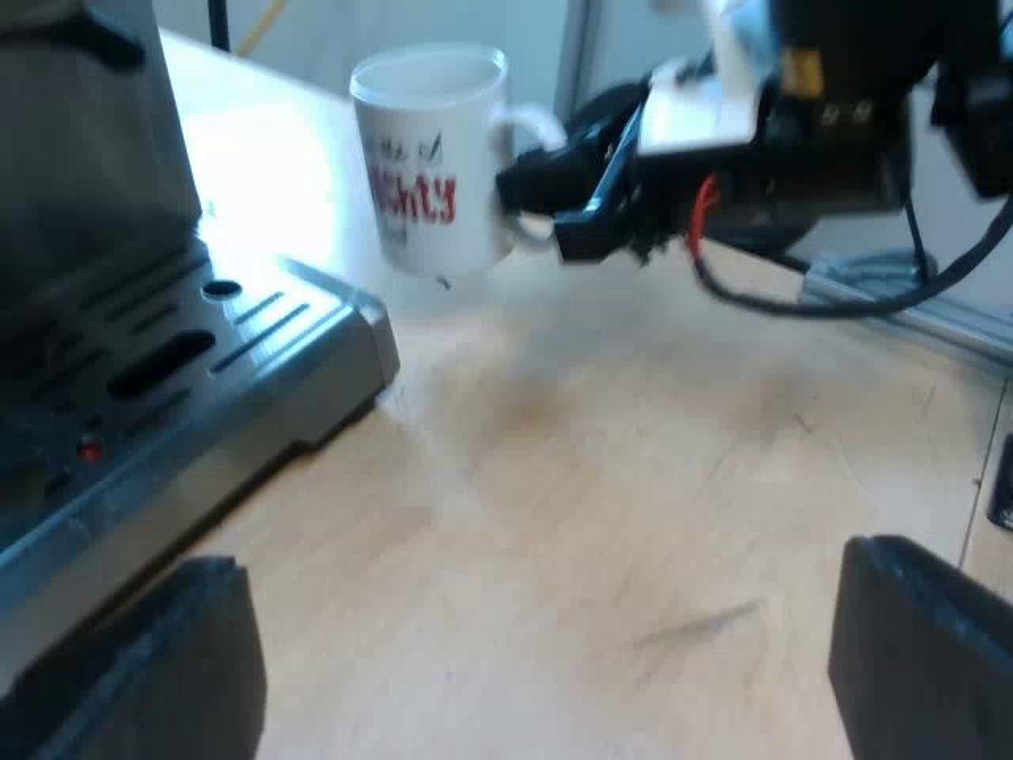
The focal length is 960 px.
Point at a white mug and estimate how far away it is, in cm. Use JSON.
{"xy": [437, 119], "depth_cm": 44.9}
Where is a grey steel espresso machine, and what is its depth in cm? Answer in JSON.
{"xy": [170, 364], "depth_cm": 42.6}
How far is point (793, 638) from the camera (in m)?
0.42
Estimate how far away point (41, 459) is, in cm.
37.1
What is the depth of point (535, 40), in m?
1.40
